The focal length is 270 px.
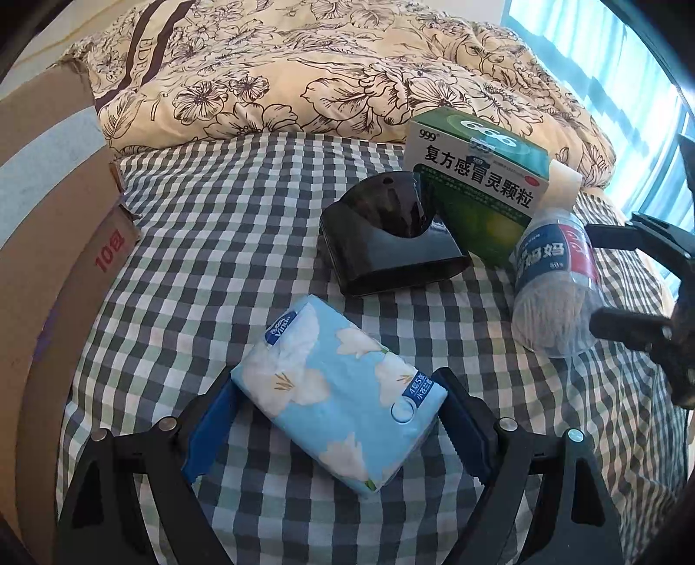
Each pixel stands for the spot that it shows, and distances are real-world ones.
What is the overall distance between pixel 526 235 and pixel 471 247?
0.042 m

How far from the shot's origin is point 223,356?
11.7 centimetres

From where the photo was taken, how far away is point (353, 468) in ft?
0.257

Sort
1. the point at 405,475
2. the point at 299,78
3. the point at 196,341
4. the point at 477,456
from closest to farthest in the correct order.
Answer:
the point at 477,456, the point at 405,475, the point at 196,341, the point at 299,78

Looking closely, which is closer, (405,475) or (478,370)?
(405,475)

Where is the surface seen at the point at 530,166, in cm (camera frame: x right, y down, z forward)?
(10.7, -7.3, 10.6)

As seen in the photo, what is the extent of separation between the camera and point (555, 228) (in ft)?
0.396

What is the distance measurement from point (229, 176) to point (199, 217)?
0.179ft

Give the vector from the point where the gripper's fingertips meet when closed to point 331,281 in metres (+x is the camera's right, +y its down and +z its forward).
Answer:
(-0.003, -0.044, 0.015)

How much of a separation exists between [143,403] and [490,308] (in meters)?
0.194

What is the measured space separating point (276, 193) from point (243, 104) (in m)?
0.137

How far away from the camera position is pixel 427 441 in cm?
10.0

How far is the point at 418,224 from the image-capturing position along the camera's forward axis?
0.124 m

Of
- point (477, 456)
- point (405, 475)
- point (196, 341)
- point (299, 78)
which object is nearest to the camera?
point (477, 456)

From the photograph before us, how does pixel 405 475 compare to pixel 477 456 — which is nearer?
pixel 477 456

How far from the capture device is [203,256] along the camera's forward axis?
0.153m

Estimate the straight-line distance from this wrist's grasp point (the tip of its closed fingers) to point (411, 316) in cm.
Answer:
4.8

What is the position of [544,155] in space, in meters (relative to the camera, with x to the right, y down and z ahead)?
(0.140, -0.096, 0.120)

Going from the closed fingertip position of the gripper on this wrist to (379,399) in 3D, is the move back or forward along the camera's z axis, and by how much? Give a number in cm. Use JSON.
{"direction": "back", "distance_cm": 4.0}

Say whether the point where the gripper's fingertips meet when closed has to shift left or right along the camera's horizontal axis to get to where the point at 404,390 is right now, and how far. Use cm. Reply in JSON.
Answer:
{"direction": "right", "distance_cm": 2.5}

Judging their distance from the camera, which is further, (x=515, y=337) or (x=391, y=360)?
(x=515, y=337)

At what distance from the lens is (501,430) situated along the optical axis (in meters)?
0.066

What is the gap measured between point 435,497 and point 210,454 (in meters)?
0.091

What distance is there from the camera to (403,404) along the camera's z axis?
0.089 metres

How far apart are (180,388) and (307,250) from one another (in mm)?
106

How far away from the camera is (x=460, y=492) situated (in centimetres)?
8.4

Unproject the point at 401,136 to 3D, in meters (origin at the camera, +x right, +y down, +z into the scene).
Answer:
(0.071, -0.178, 0.250)
